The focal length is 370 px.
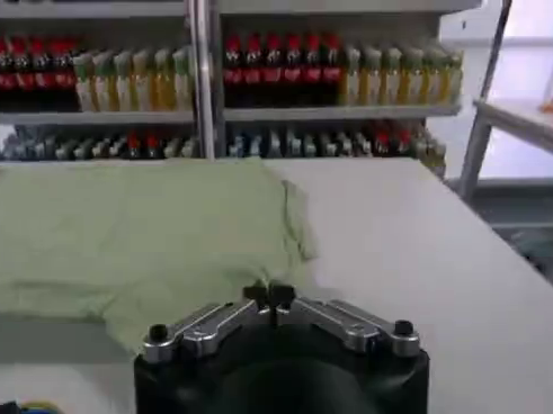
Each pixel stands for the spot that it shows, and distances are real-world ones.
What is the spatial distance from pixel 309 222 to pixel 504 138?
1939 millimetres

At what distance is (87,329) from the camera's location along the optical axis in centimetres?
36.8

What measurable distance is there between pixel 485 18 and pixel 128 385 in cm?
198.6

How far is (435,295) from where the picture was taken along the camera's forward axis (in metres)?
0.44

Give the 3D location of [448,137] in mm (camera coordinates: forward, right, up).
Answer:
(1925, 869, 349)

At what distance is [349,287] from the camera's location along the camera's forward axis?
44.7cm

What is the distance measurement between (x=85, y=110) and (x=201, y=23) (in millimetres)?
495

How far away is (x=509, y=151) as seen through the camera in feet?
6.94

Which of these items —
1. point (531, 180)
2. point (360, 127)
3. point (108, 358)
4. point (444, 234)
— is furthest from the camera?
point (531, 180)

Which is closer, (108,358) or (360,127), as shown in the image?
(108,358)

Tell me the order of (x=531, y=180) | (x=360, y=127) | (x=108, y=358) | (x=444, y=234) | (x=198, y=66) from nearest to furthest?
(x=108, y=358), (x=444, y=234), (x=198, y=66), (x=360, y=127), (x=531, y=180)

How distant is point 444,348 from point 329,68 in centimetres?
110.8

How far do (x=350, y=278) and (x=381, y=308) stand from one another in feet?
0.20

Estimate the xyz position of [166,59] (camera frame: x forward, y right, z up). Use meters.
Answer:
(1.228, -0.367, 0.490)

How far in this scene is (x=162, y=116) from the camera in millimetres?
1267

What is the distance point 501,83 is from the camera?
1960mm

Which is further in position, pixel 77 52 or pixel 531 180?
pixel 531 180

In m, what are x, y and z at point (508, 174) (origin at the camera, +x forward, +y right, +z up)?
(2.187, 1.327, 0.183)

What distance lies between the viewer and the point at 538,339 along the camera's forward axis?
0.38 meters

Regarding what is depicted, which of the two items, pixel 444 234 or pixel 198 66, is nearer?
pixel 444 234

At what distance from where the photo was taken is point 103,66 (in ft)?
3.95

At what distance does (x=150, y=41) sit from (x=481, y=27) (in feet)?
4.67

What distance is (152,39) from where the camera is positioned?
1.31 m
